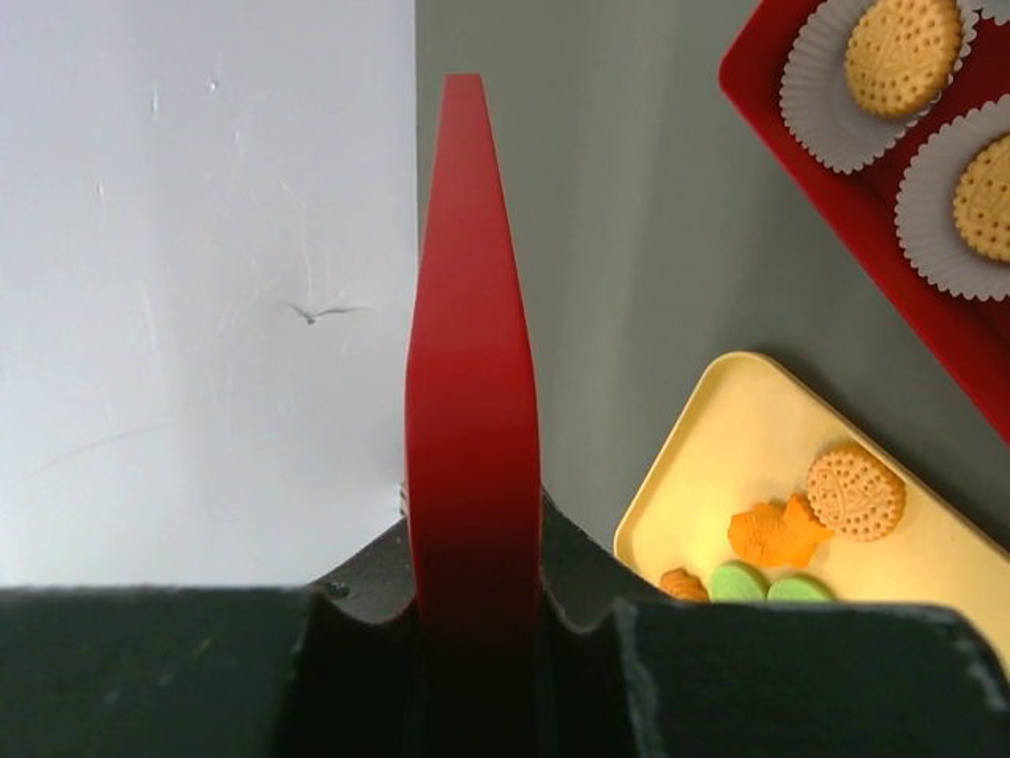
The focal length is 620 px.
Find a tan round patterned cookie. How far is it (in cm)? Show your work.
Location: (903, 48)
Endpoints: (845, 59), (955, 59)
Apparent span = 955 - 845 = 110 px
Physical span ≈ 4.5 cm
Distance = focal length * physical span / apparent span = 620 * 4.5 / 110 = 25.4 cm
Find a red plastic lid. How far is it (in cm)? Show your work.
Location: (471, 394)
Endpoints: (408, 370), (531, 364)
Apparent span = sqrt((531 - 408)^2 + (370 - 364)^2) = 123 px
Physical span ≈ 1.3 cm
Distance = focal length * physical span / apparent span = 620 * 1.3 / 123 = 6.6 cm
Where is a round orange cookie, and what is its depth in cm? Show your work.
Location: (983, 188)
Endpoints: (981, 150), (981, 255)
Apparent span = 255 - 150 = 105 px
Physical span ≈ 4.0 cm
Distance = focal length * physical span / apparent span = 620 * 4.0 / 105 = 23.6 cm
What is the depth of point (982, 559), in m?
0.27
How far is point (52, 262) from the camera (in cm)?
60.1
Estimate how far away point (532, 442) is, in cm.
6.1
